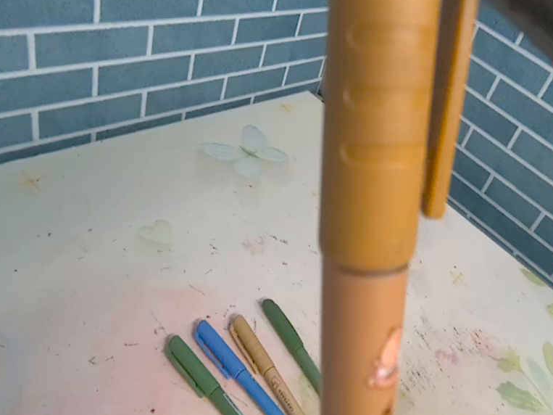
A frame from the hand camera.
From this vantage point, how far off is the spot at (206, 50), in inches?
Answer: 24.8 in, roughly.
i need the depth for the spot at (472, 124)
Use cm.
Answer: About 69.0 cm.
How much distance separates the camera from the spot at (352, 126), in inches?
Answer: The spot at (352, 126) sits about 2.2 in away.
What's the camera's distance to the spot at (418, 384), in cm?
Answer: Depth: 46.0 cm.
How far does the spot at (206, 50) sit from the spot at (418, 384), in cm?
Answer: Close to 44.5 cm.
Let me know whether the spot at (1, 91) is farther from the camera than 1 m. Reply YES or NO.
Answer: NO
